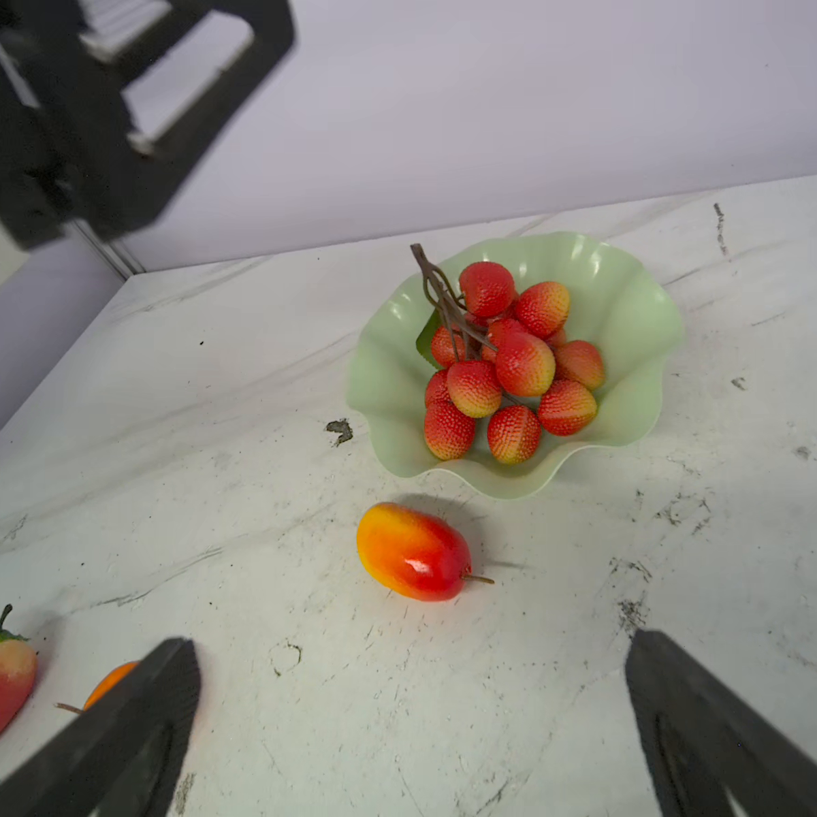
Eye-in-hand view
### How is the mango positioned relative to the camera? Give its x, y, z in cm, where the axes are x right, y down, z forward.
[0.3, 8.6, 26.8]

